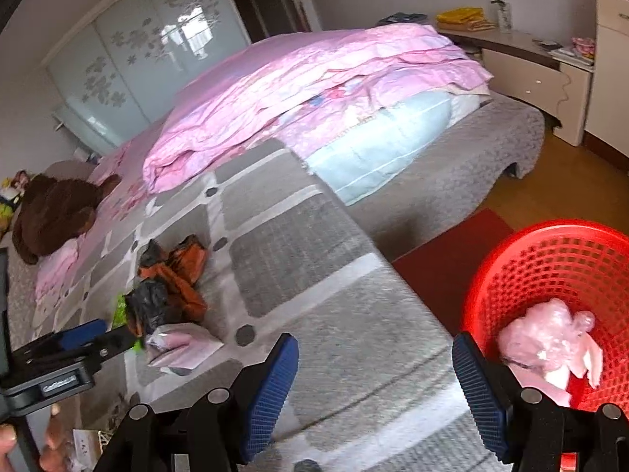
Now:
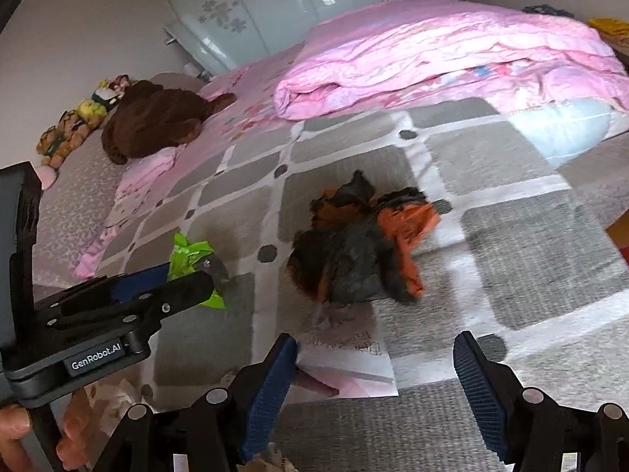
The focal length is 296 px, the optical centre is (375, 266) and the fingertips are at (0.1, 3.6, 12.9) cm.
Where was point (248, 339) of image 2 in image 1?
[124, 372]
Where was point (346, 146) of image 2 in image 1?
[173, 213]
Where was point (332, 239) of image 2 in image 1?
[137, 293]
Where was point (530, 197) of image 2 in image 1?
[282, 213]
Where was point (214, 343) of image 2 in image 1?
[110, 380]
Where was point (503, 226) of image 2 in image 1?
[256, 243]
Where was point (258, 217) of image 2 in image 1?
[122, 286]
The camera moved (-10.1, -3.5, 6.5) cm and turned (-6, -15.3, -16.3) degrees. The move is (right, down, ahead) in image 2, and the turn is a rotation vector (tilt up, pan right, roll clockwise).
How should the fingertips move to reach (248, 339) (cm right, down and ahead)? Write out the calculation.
In image 1: (124, 372)
Lens distortion: large, but it mostly cancels out here
With the camera's turn undone = (124, 372) rotated by (6, 15.3, 16.3) degrees = (228, 274)
Disparity in y = 274 - 339 = -65 px
Pixels from centre = 274 - 266 = 8 px
Depth = (focal length * move down - pixels from centre * move ahead) / disparity = (296 * (-3.5) - 8 * 6.5) / (-65) = (-1036 - 52) / (-65) = -1088 / (-65) = 16.7 cm
Right of the camera ≈ -7.9 cm
Down from the camera ≈ 4.6 cm
Offset = (right, down, depth) - fingertips = (-7.9, 4.6, 16.7) - (0.1, 3.6, 12.9) = (-8.0, 1.0, 3.8) cm
If I closed now, would that point be between the fingertips? no
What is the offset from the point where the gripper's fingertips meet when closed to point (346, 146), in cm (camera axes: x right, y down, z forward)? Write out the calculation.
In image 1: (173, 213)
Lens distortion: too large to triangulate
Depth by eye ≈ 26.7 cm
Right of the camera ≈ -2.7 cm
Down from the camera ≈ -11.5 cm
Offset = (right, down, depth) - fingertips = (-2.7, -11.5, 26.7) - (0.1, 3.6, 12.9) = (-2.8, -15.1, 13.8) cm
If I closed now, would that point be between the fingertips? no
